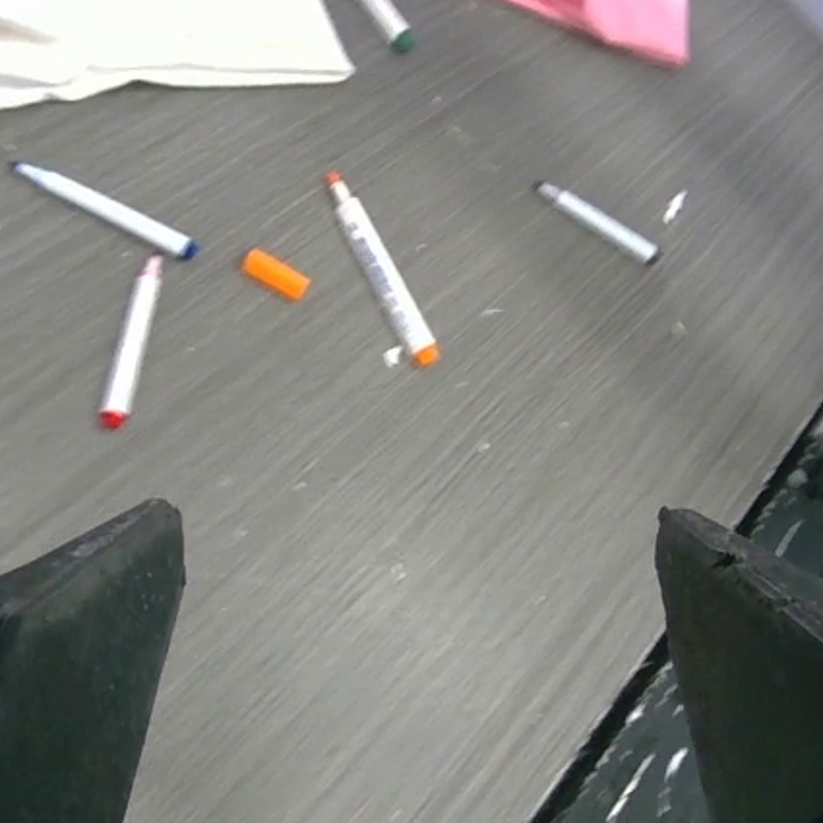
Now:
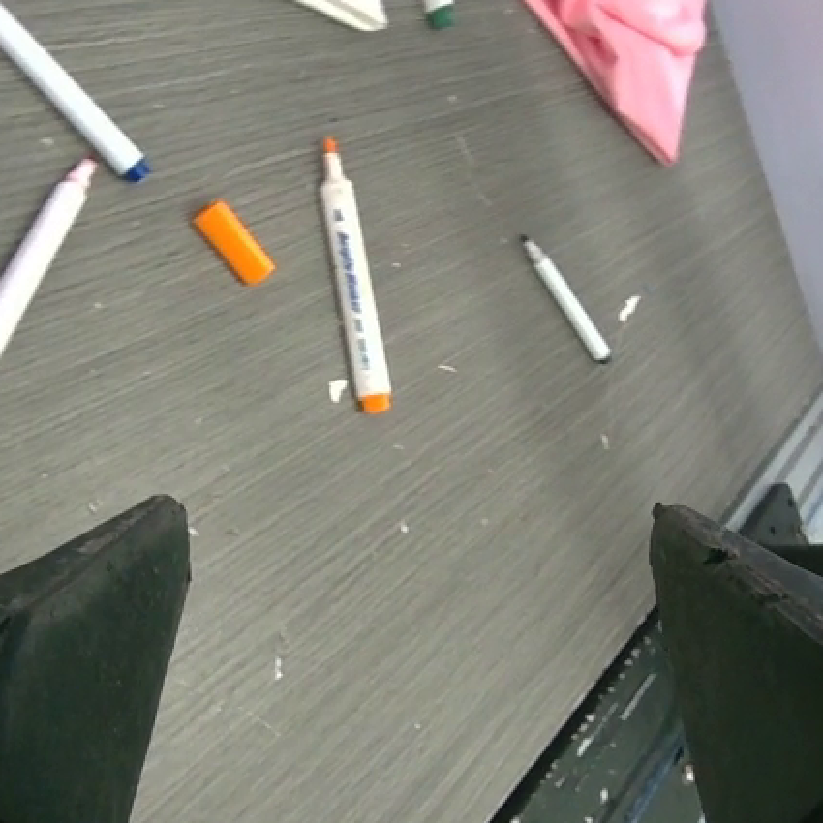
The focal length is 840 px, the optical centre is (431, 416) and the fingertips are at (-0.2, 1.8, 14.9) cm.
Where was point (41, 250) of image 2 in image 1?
[137, 325]
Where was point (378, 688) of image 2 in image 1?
[493, 574]
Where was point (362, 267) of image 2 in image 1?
[384, 258]
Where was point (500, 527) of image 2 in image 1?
[582, 426]
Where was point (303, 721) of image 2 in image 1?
[432, 607]
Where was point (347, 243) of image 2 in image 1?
[367, 244]
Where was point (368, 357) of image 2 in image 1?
[408, 323]
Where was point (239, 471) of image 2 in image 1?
[327, 434]
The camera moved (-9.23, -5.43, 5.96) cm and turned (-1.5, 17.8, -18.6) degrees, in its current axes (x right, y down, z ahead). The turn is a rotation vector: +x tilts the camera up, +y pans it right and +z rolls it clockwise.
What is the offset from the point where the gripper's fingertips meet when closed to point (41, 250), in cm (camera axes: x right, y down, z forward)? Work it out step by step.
Match in image 1: (137, 325)
Lens distortion: small
With the camera's turn undone = (137, 325) rotated by (1.5, -17.8, 18.6) degrees = (-140, 133)
Parallax in x = -140 - 41 = -181 px
Pixels from centre = -140 - 431 = -571 px
Depth = (focal length · move right - pixels from centre · move ahead) / parallax = (840 · (-9.23) - (-571) · 5.96) / (-181) = (-7753.2 - (-3403.16)) / (-181) = -4350.04 / (-181) = 24.0 cm
Right of the camera = (x - centre x) · depth / focal length = (41 - 431) · 24.0 / 840 = -11.1 cm
Down from the camera = (y - centre y) · depth / focal length = (250 - 416) · 24.0 / 840 = -4.7 cm
From the fingertips = (right, down, depth) - fingertips = (-11.1, -4.7, 24.0) - (-0.2, 1.8, 14.9) = (-10.9, -6.5, 9.1) cm
If I closed now, would that point be between the fingertips? no
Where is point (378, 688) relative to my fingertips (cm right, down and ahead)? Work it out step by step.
Match in image 1: (493, 574)
Lens distortion: small
With the camera's turn undone = (493, 574) rotated by (1.5, -17.8, 18.6) degrees = (180, 525)
Parallax in x = 180 - 378 = -198 px
Pixels from centre = 180 - 431 = -251 px
Depth = (focal length · move right - pixels from centre · move ahead) / parallax = (840 · (-9.23) - (-251) · 5.96) / (-198) = (-7753.2 - (-1495.96)) / (-198) = -6257.24 / (-198) = 31.6 cm
Right of the camera = (x - centre x) · depth / focal length = (378 - 431) · 31.6 / 840 = -2.0 cm
Down from the camera = (y - centre y) · depth / focal length = (688 - 416) · 31.6 / 840 = 10.2 cm
From the fingertips = (right, down, depth) - fingertips = (-2.0, 10.2, 31.6) - (-0.2, 1.8, 14.9) = (-1.8, 8.4, 16.7) cm
If I closed now, would that point be between the fingertips? no
